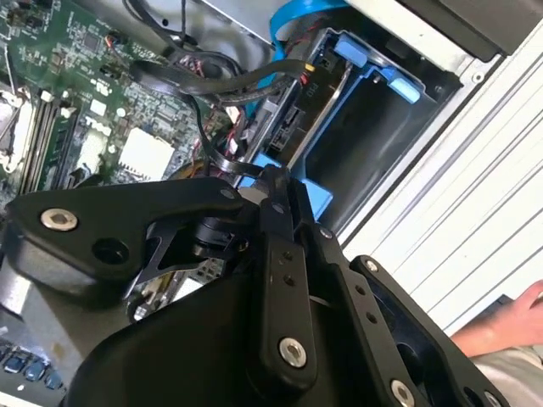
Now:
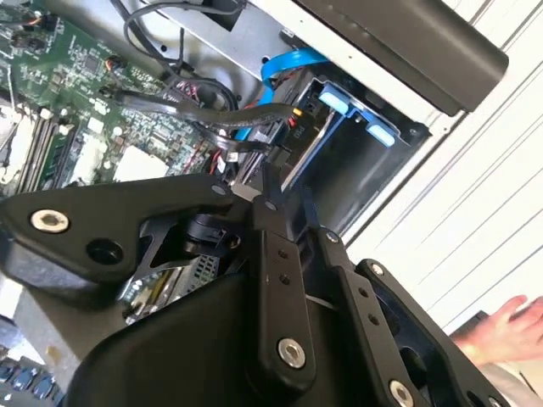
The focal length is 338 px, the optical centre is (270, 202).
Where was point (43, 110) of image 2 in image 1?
[44, 93]
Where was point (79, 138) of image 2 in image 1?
[82, 122]
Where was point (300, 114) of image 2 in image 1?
[313, 69]
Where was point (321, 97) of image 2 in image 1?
[336, 49]
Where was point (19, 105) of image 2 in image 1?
[20, 89]
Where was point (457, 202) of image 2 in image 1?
[481, 177]
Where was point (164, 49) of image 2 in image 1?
[165, 23]
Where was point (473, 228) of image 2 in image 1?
[497, 205]
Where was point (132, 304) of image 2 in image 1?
[143, 293]
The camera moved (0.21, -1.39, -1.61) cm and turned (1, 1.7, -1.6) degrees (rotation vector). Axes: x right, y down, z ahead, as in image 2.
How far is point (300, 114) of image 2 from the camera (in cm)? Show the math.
Match in image 1: (313, 69)
Lens distortion: small
Without the rotation = (313, 69) rotated by (-1, -1.7, 1.6) degrees = (306, 77)
Shift in y = 77 - 114 = -37 px
Pixels from centre = 77 - 202 = -125 px
Depth = (focal length * move down - pixels from centre * move ahead) / shift = (338 * (-1.39) - (-125) * (-1.61)) / (-37) = (-469.82 - 201.25) / (-37) = -671.07 / (-37) = 18.1 cm
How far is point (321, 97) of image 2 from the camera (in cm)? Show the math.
Match in image 1: (336, 49)
Lens distortion: small
Without the rotation = (336, 49) rotated by (-1, -1.7, 1.6) degrees = (329, 59)
Shift in y = 59 - 97 = -38 px
Pixels from centre = 59 - 202 = -143 px
Depth = (focal length * move down - pixels from centre * move ahead) / shift = (338 * (-1.39) - (-143) * (-1.61)) / (-38) = (-469.82 - 230.23) / (-38) = -700.05 / (-38) = 18.4 cm
